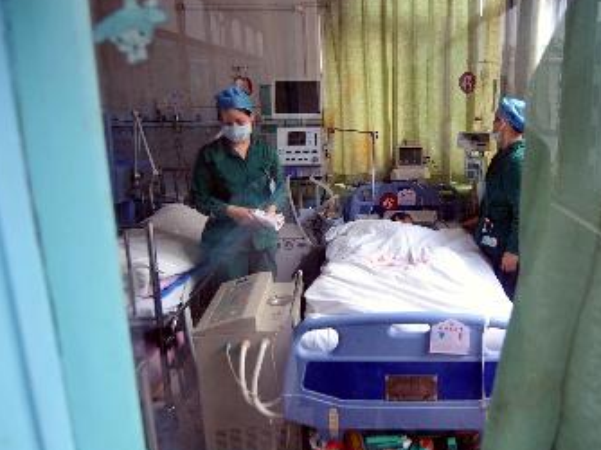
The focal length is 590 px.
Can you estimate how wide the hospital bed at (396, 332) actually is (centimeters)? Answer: 91.1 centimeters
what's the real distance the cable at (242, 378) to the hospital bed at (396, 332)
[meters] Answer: 0.620 meters
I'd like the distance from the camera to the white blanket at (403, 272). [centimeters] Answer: 306.7 centimeters
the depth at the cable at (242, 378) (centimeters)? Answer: 224.7 centimeters
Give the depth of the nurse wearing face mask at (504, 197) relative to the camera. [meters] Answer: 2.918 meters
